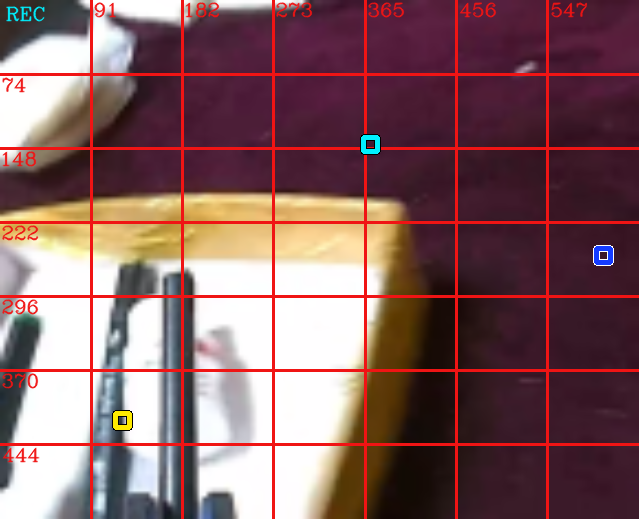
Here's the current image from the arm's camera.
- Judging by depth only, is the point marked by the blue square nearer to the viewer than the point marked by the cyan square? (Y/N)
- Y
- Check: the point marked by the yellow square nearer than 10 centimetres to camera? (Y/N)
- N
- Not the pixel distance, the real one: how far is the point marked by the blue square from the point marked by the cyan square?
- about 11 centimetres
